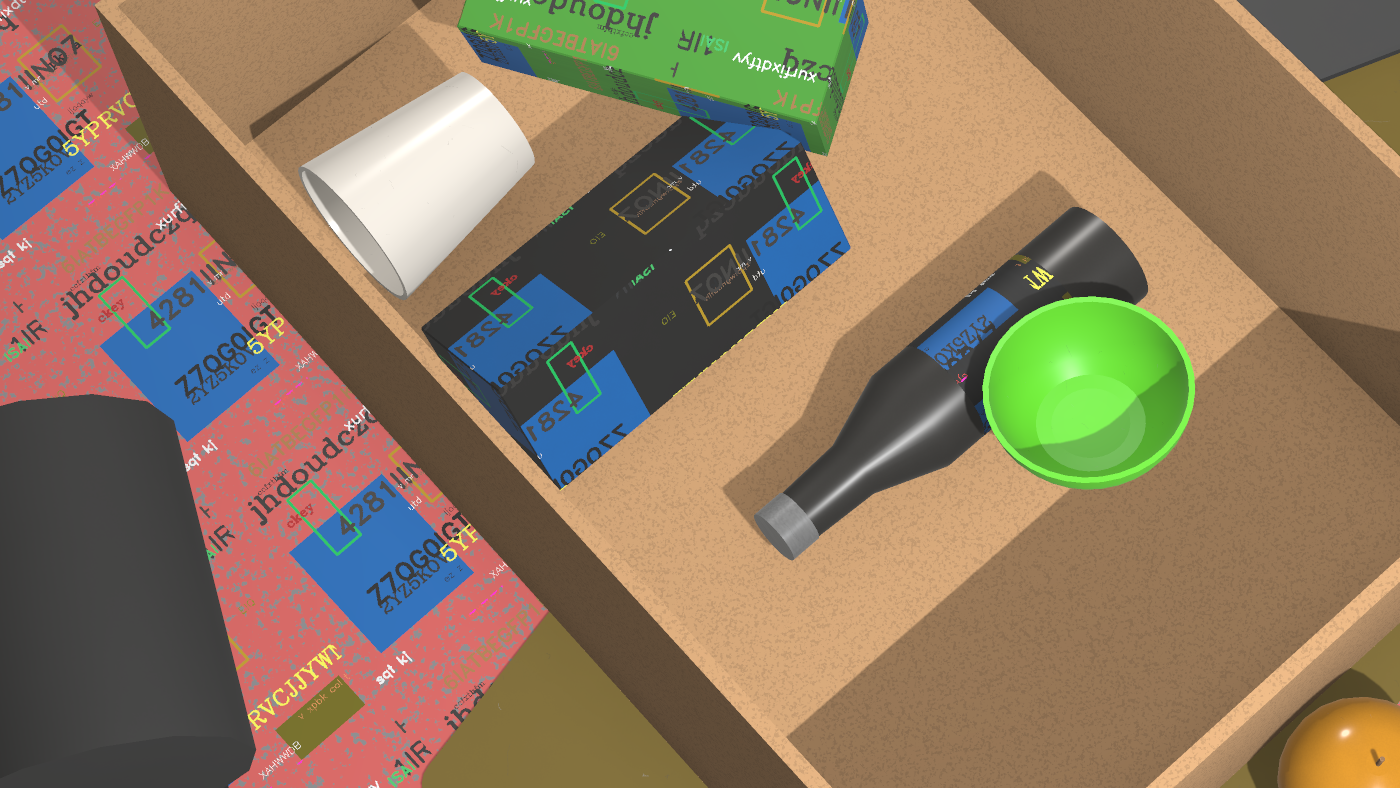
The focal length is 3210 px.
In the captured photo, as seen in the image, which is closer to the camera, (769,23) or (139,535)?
(139,535)

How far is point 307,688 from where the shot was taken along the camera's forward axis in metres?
1.615

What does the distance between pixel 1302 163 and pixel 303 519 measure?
533mm

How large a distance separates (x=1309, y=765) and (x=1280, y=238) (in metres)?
0.269

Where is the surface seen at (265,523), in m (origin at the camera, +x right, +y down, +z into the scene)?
(-0.223, 0.066, 1.644)

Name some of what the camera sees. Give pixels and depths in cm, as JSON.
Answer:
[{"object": "bottle", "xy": [947, 379], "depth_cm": 160.1}, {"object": "box", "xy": [639, 288], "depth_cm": 157.5}]

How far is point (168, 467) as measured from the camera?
1.035 meters

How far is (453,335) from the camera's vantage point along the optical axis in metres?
1.592

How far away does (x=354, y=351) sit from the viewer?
1.568 m

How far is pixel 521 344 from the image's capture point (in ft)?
5.146

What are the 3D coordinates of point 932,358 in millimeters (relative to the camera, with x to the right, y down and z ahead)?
(116, -18, 1606)

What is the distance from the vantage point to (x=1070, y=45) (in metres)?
1.666

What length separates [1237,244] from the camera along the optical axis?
1.665 m

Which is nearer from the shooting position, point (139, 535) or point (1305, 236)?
point (139, 535)

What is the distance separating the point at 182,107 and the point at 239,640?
0.290 m

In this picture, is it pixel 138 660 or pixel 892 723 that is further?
pixel 892 723

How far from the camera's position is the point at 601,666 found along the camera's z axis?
161.0 cm

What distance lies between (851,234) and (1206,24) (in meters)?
0.252
